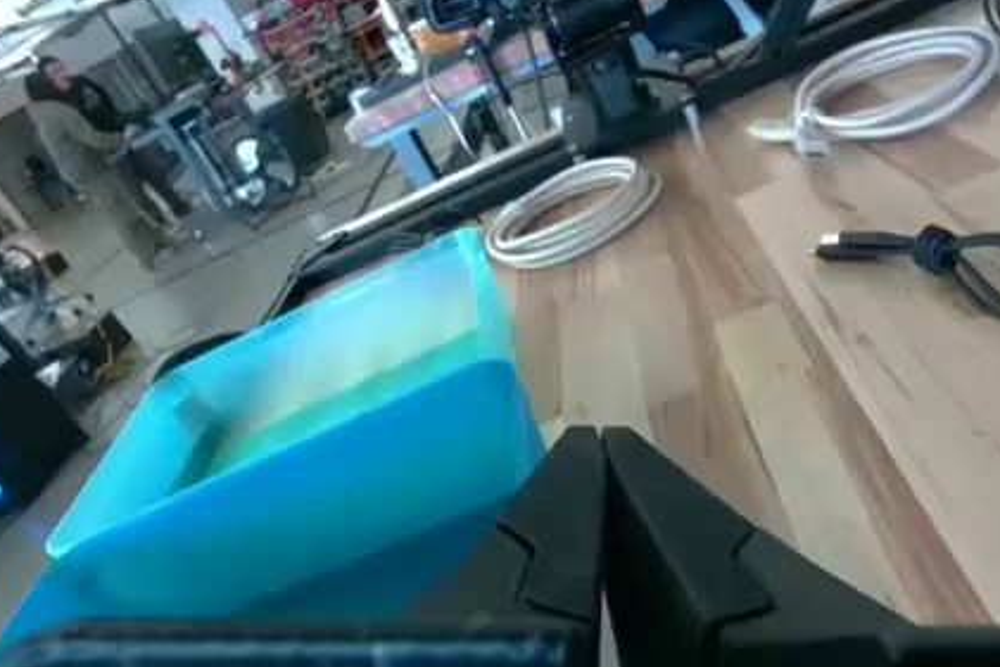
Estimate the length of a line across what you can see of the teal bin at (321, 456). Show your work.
Real size: about 25.5 cm
Opposite edges: (11, 624), (515, 379)
Size in the image = sqrt((515 - 11)^2 + (624 - 379)^2) = 560 px
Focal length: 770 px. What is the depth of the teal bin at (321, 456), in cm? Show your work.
Depth = focal length * real size / size in the image = 770 * 25.5 / 560 = 35.1 cm
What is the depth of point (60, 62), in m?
4.454
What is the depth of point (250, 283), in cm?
406.5
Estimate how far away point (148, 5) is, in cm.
449.4
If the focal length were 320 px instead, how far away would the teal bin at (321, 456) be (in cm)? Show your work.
Depth = focal length * real size / size in the image = 320 * 25.5 / 560 = 14.6 cm
